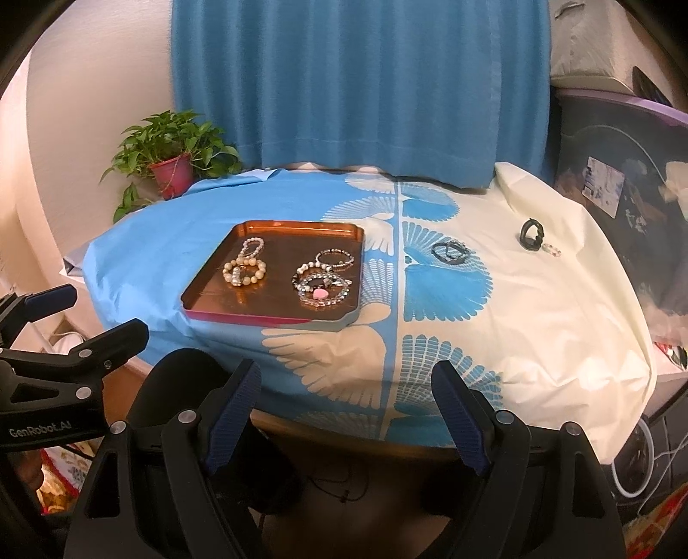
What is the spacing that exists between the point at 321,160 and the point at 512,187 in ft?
1.943

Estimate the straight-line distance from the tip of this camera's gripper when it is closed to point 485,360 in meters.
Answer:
0.214

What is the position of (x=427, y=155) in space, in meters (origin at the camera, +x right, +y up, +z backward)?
(0.239, 0.392, -0.671)

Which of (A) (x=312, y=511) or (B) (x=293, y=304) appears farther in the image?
(A) (x=312, y=511)

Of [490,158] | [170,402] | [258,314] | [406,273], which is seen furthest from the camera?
[490,158]

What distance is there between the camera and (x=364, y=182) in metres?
0.719

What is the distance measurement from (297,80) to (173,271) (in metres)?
0.678

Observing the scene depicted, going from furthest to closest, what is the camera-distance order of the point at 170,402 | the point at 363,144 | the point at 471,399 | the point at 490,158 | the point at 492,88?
the point at 363,144 > the point at 490,158 > the point at 492,88 > the point at 170,402 > the point at 471,399

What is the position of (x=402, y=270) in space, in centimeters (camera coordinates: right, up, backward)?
(8.8, 3.1, -39.4)

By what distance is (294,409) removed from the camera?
14.58 inches

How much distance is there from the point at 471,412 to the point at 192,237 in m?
0.567

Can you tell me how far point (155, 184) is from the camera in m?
0.693

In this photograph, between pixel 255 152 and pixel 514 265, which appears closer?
pixel 514 265

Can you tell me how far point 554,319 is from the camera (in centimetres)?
30.9

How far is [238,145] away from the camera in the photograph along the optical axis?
28.82 inches

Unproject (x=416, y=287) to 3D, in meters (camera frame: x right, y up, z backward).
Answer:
(0.102, 0.005, -0.364)

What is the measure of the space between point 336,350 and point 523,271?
0.366 m

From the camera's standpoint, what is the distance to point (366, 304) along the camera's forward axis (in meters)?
0.336

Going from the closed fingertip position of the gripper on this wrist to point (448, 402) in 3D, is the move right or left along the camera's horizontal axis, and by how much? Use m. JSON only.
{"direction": "right", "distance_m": 0.039}

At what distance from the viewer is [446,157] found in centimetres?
64.6

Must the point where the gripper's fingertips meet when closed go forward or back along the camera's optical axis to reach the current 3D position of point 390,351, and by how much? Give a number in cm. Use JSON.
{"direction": "forward", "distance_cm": 15.2}

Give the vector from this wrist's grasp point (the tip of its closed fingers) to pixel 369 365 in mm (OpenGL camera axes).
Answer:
(25, -43, -147)

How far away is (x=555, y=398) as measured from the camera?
0.239 metres

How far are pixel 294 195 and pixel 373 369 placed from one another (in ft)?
1.718

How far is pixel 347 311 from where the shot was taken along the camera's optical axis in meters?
0.327

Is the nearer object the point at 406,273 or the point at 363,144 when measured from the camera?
the point at 406,273

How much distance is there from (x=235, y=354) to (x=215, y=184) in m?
0.617
